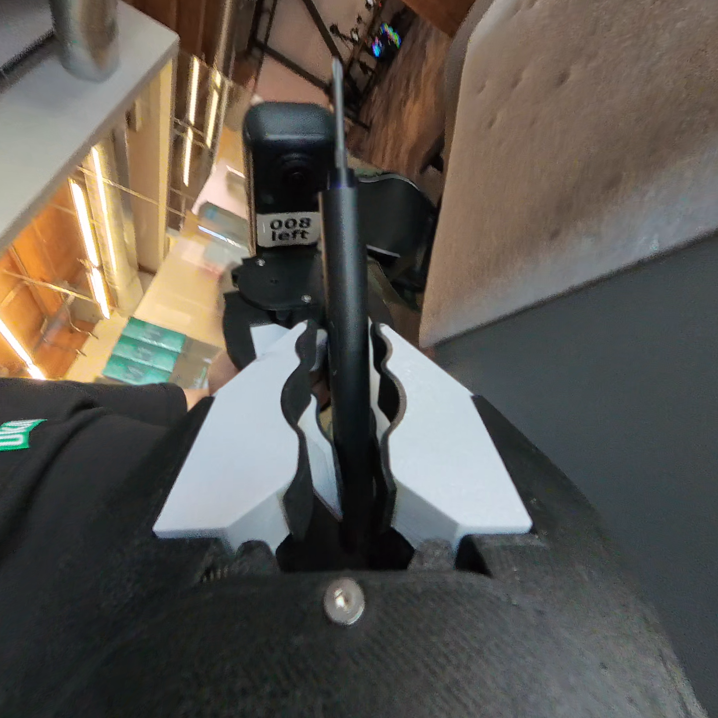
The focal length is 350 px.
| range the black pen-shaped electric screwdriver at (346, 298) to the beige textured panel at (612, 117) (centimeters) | 13.1 |
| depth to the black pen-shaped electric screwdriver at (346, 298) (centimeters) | 12.2 |
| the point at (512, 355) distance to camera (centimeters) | 14.9 |
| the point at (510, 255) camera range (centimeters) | 16.9 |
